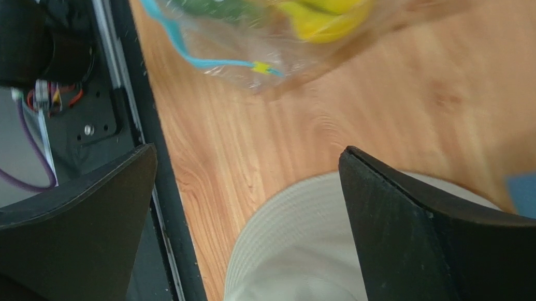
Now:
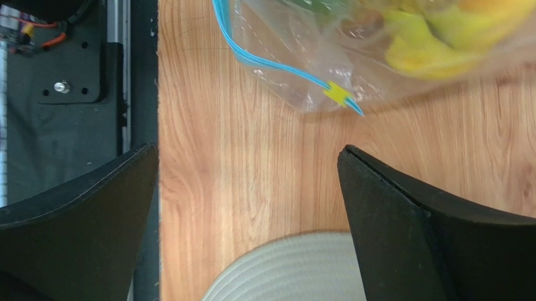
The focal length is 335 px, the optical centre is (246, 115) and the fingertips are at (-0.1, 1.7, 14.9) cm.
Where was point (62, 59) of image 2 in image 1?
[85, 110]
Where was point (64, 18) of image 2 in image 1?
[79, 79]
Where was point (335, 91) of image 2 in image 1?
[259, 67]
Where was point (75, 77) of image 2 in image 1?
[97, 120]
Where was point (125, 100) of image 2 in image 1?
[137, 127]
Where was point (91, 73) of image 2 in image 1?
[107, 113]
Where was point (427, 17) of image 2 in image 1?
[300, 0]
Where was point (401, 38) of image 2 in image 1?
[294, 19]
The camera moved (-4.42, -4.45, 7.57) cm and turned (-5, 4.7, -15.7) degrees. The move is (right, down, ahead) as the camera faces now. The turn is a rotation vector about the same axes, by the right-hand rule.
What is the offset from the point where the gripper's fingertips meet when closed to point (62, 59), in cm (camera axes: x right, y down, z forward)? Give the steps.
In image 1: (85, 110)
Lens distortion: small
Without the rotation = (85, 110) rotated by (5, -4.7, 15.7) degrees = (60, 30)
Shift in y = 30 - 59 = -29 px
Pixels from centre = 30 - 115 = -85 px
Depth = (focal length · move down - pixels from centre · move ahead) / shift = (335 · (-4.45) - (-85) · 7.57) / (-29) = (-1490.75 - (-643.45)) / (-29) = -847.3 / (-29) = 29.2 cm
Right of the camera = (x - centre x) · depth / focal length = (62 - 246) · 29.2 / 335 = -16.0 cm
Down from the camera = (y - centre y) · depth / focal length = (59 - 115) · 29.2 / 335 = -4.9 cm
Offset = (right, down, depth) - fingertips = (-16.0, -4.9, 29.2) - (-0.1, 1.7, 14.9) = (-15.9, -6.6, 14.3) cm
Would the fingertips close on that exact spot? no
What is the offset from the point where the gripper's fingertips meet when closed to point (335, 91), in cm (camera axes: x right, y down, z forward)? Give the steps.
In image 1: (259, 67)
Lens distortion: small
Without the rotation = (259, 67) rotated by (5, -4.7, 15.7) degrees = (249, 39)
Shift in x = 249 - 335 = -86 px
Pixels from centre = 249 - 246 = 3 px
Depth = (focal length · move right - pixels from centre · move ahead) / shift = (335 · (-4.42) - 3 · 7.57) / (-86) = (-1480.7 - 22.71) / (-86) = -1503.41 / (-86) = 17.5 cm
Right of the camera = (x - centre x) · depth / focal length = (335 - 246) · 17.5 / 335 = 4.6 cm
Down from the camera = (y - centre y) · depth / focal length = (91 - 115) · 17.5 / 335 = -1.3 cm
Offset = (right, down, depth) - fingertips = (4.6, -1.3, 17.5) - (-0.1, 1.7, 14.9) = (4.7, -3.0, 2.6) cm
Would the fingertips close on that exact spot? no
